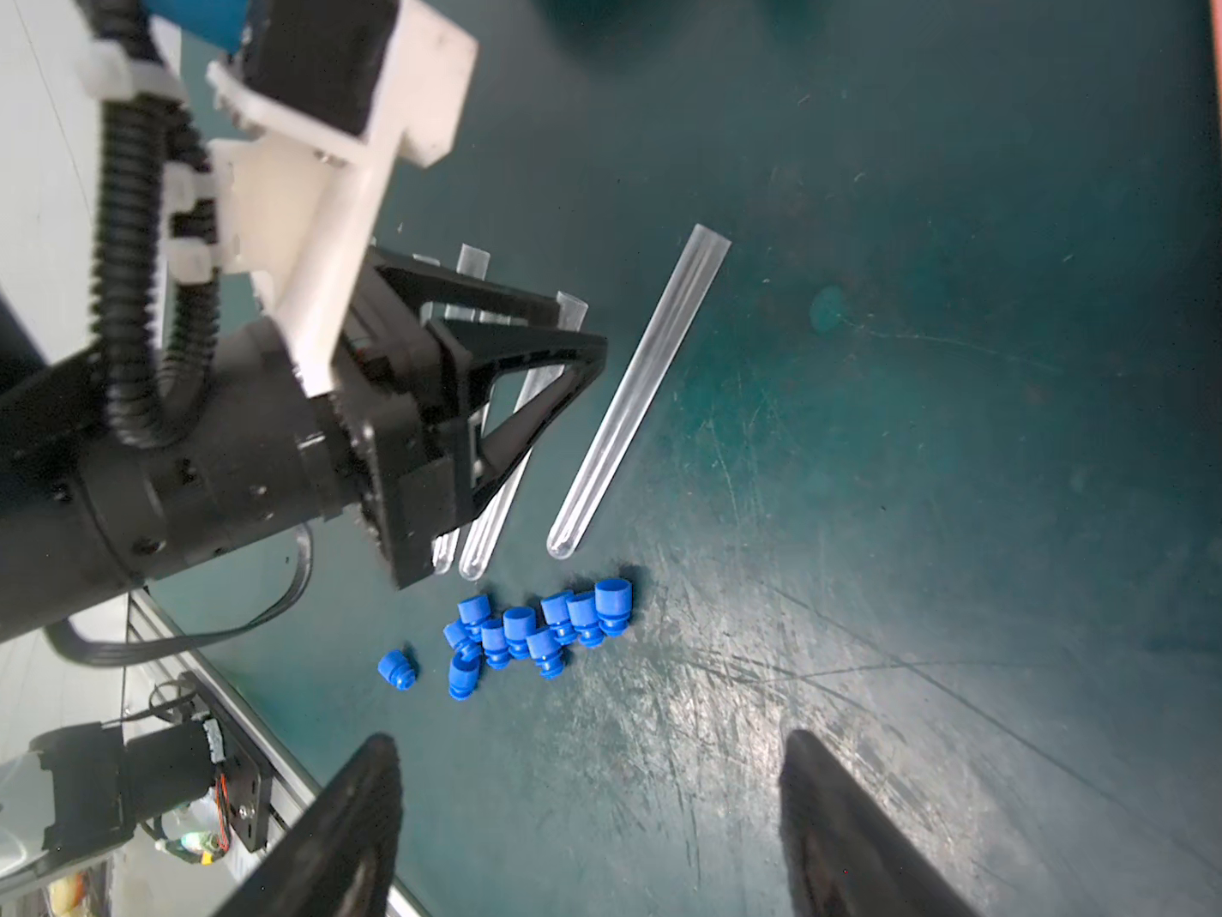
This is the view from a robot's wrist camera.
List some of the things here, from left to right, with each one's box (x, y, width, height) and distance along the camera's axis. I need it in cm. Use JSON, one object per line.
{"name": "blue plastic cap", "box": [378, 649, 39, 42], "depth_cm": 35.0}
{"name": "blue plastic cap", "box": [448, 654, 32, 47], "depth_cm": 30.9}
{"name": "blue plastic cap", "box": [482, 618, 29, 52], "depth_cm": 29.8}
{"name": "blue plastic cap", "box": [503, 606, 35, 36], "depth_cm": 28.4}
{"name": "clear plastic test tube", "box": [547, 225, 184, 334], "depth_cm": 24.3}
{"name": "blue plastic cap", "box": [594, 578, 37, 41], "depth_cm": 25.3}

